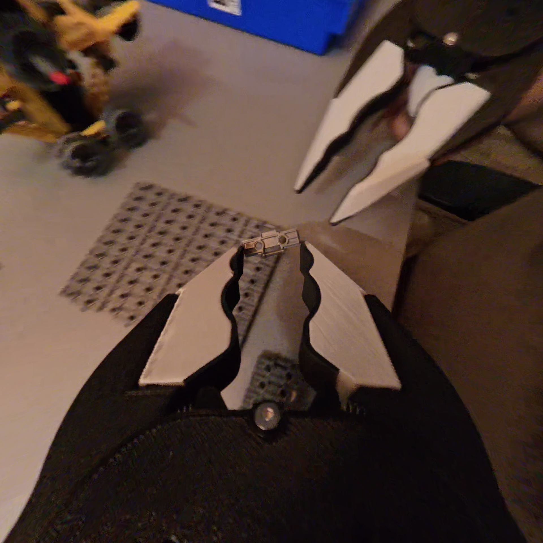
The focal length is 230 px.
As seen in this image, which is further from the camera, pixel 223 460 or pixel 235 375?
pixel 235 375

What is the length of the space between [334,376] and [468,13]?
0.647ft

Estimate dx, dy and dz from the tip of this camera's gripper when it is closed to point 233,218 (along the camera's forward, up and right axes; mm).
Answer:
(57, 35, -35)

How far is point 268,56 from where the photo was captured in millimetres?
282

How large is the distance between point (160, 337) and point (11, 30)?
21.3 cm

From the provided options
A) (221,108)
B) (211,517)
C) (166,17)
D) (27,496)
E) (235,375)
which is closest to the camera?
(211,517)

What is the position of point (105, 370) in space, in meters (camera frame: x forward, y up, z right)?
(0.065, -0.028, -0.048)

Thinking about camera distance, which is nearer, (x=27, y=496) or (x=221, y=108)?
(x=27, y=496)

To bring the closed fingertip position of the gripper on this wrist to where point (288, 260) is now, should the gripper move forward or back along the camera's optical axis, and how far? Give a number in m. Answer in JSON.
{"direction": "forward", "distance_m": 0.051}

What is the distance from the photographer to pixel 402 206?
0.724 feet

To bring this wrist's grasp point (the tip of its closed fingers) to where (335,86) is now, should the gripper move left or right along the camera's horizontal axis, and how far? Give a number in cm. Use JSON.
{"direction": "right", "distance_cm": 7.6}

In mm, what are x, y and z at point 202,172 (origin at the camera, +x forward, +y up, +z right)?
(230, 100, -70)

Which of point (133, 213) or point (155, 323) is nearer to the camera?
point (155, 323)

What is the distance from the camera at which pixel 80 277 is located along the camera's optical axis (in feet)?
0.620

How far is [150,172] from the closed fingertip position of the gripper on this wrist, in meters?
0.166

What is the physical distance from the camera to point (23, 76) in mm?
150

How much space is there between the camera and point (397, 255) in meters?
0.206

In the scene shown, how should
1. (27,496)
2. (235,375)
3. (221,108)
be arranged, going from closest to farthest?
(235,375) → (27,496) → (221,108)

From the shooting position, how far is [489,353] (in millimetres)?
148

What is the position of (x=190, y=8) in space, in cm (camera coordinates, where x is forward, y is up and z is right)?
(29.5, 34.1, -10.5)

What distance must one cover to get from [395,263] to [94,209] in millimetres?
284

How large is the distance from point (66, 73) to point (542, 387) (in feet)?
1.206

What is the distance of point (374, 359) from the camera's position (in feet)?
0.226

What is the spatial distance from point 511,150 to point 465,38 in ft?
5.383

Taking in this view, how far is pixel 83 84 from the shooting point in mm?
238

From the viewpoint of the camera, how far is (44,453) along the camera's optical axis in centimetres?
15.8

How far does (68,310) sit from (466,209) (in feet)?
1.562
